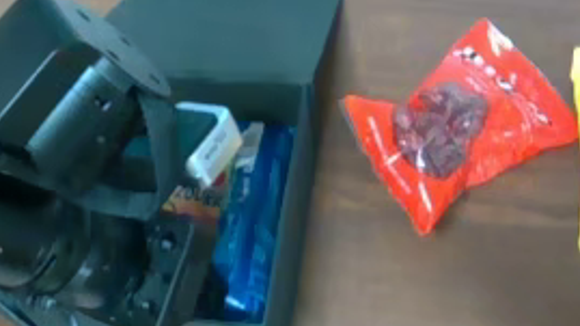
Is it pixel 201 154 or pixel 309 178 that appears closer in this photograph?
pixel 201 154

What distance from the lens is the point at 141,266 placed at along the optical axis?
34.9 centimetres

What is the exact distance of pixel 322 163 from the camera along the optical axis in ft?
1.82

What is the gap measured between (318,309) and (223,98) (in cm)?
16.5

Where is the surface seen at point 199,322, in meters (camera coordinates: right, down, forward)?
(-0.056, 0.097, 0.418)

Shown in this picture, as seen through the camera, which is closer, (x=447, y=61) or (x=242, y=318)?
(x=242, y=318)

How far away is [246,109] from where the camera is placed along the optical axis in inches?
20.43

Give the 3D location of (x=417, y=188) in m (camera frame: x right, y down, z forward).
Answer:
(0.083, 0.018, 0.484)

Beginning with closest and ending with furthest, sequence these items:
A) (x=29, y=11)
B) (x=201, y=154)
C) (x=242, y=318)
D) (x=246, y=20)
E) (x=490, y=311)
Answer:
(x=29, y=11)
(x=201, y=154)
(x=242, y=318)
(x=490, y=311)
(x=246, y=20)

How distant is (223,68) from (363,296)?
7.50 inches

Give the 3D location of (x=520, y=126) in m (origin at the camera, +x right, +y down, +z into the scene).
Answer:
(0.158, -0.024, 0.521)

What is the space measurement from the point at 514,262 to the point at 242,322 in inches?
7.65

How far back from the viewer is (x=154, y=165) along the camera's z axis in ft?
1.03

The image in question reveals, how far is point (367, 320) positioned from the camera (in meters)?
0.48

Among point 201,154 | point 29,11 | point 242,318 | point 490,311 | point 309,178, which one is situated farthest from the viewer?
point 309,178

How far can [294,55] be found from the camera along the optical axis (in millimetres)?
526

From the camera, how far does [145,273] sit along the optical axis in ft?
1.14

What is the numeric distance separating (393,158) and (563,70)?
17.3 centimetres

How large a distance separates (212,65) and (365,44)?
6.02 inches

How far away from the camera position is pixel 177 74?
1.663 ft

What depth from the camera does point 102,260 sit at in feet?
1.08

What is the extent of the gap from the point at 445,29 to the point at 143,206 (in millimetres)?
374

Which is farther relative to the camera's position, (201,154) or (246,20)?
(246,20)
